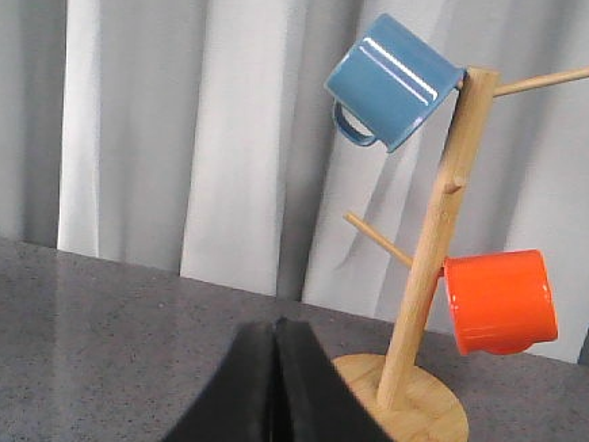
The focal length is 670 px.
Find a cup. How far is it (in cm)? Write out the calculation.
Pixel: (391, 79)
Edge pixels: (346, 53), (423, 120)
Apparent size = sqrt((423 - 346)**2 + (120 - 53)**2) = 102 px
Physical size ~ 6.6 cm
Distance from the camera = focal length * physical size / apparent size = 670 * 6.6 / 102 = 43.4 cm
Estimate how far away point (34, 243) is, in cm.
75.8
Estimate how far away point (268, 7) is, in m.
0.568
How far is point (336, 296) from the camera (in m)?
0.695
